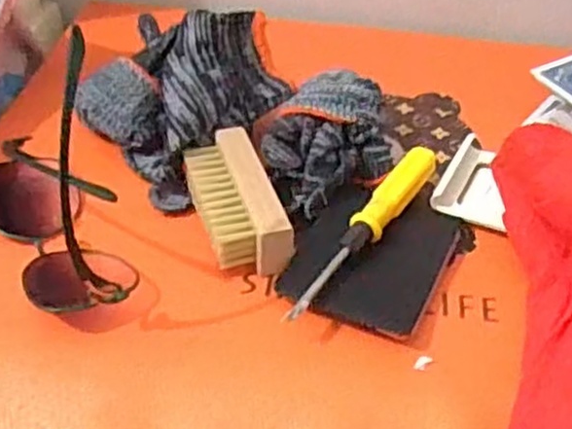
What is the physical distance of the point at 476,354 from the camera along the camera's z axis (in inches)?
14.57

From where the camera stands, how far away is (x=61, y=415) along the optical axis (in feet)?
1.164

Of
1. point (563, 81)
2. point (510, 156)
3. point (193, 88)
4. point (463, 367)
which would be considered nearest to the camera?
point (463, 367)

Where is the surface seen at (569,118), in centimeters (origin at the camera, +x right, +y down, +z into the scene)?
(20.3, -6.9, 51.8)

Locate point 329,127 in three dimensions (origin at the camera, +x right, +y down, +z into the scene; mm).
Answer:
(27, -52, 454)

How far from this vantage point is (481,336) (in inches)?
14.98

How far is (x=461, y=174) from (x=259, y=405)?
0.200 m

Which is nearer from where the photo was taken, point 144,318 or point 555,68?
point 144,318

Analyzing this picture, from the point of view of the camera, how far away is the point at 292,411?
13.89 inches

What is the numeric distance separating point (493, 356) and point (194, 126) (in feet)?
0.706

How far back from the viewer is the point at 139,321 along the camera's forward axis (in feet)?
1.274

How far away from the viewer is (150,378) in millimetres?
368

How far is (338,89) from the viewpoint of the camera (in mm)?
472

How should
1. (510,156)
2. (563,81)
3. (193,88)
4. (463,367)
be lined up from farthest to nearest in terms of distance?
(563,81), (193,88), (510,156), (463,367)

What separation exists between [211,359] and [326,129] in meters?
0.158

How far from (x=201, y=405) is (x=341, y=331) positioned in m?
0.079

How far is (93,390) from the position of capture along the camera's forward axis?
1.191ft

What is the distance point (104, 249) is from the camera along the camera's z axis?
1.384 feet

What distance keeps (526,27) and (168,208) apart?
1.124 ft

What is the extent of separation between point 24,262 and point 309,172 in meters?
0.161

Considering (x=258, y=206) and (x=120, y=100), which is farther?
(x=120, y=100)

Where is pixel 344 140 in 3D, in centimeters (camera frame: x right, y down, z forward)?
(3.7, -4.5, 45.6)
